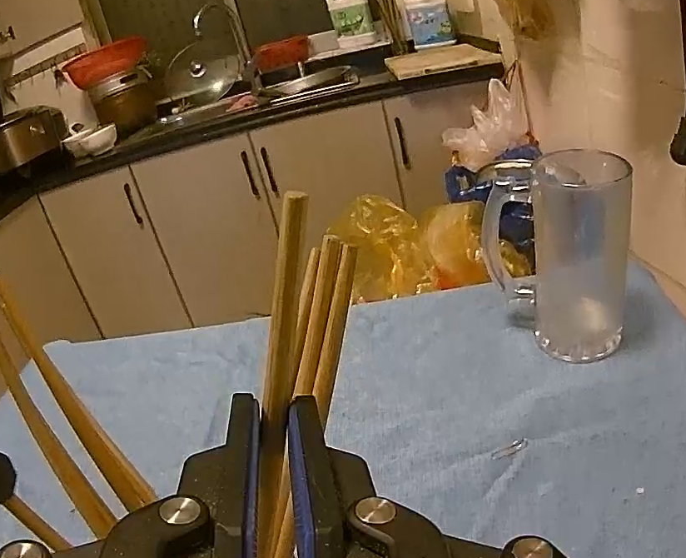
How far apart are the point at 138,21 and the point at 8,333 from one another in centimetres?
129.0

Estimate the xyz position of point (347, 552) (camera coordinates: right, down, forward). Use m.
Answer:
(0.002, 0.044, 0.075)

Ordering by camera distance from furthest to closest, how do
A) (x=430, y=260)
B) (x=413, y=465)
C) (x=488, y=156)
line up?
(x=488, y=156) → (x=430, y=260) → (x=413, y=465)

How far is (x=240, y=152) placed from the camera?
53.07 inches

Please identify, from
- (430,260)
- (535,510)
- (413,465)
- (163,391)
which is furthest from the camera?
(430,260)

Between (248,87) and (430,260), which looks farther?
(248,87)

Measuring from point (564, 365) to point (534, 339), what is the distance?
0.041 metres

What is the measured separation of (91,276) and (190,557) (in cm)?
168.4

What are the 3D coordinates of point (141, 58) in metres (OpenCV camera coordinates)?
(-0.685, -0.781, 1.581)

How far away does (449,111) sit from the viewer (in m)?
1.282

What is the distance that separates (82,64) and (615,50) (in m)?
1.620

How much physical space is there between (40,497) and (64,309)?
130.0 centimetres

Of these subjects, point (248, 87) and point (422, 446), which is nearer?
point (422, 446)

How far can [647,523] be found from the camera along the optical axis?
9.67 inches

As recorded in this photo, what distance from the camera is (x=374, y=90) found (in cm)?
127.0

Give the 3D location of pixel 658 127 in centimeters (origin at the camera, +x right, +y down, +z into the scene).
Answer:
(42.7, -19.5, 56.5)

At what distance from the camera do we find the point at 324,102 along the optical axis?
1.285m

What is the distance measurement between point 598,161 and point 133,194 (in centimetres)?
133.5

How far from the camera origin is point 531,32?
2.744ft

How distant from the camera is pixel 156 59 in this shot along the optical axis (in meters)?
1.646

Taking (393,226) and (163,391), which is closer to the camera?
(163,391)

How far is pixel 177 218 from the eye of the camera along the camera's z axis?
1445 mm

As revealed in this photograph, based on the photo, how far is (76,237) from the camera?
1473mm
